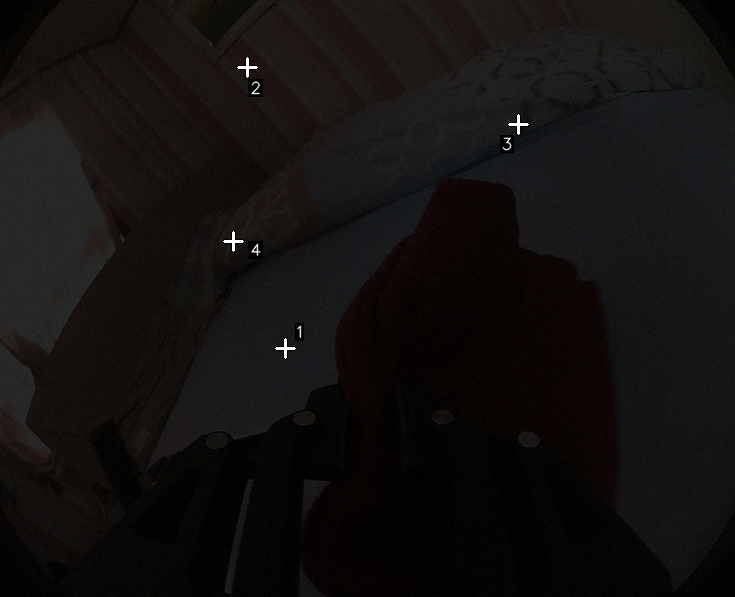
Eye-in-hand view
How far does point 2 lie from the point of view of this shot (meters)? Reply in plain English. The depth at point 2 is 1.143 metres.
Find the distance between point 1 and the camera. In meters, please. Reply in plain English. The estimated depth of point 1 from the camera is 0.517 metres.
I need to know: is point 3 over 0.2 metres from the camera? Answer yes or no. Yes.
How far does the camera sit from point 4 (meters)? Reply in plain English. In this image, the depth of point 4 is roughly 0.923 metres.
